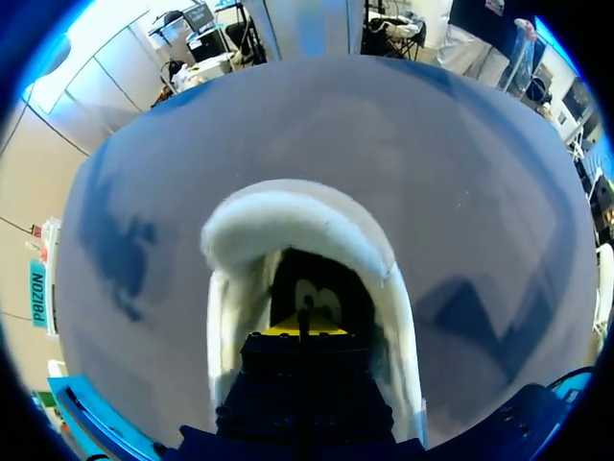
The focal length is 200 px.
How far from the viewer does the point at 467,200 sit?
0.498ft

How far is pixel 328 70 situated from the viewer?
227 mm

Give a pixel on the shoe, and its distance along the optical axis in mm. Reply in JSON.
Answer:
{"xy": [289, 216], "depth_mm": 46}

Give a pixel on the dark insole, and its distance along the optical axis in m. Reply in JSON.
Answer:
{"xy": [318, 299], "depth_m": 0.107}

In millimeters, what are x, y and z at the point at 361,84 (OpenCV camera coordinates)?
(75, -201, 209)

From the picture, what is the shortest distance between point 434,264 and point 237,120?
26.6cm

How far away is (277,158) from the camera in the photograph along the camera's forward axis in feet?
0.619

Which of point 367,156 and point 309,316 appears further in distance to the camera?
point 367,156

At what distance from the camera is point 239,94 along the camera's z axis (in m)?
0.234

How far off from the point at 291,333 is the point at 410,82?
1.105 ft

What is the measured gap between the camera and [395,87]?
0.202m

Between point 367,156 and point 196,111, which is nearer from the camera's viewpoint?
point 367,156

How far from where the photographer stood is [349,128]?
0.619 feet

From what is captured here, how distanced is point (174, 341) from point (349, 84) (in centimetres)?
36.8

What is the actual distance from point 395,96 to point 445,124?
0.240ft

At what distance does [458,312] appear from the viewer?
12.8 centimetres

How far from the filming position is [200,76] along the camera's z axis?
1357 mm

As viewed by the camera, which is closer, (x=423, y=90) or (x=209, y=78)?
(x=423, y=90)

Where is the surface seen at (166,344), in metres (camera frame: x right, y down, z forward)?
(-0.147, 0.115, 0.155)
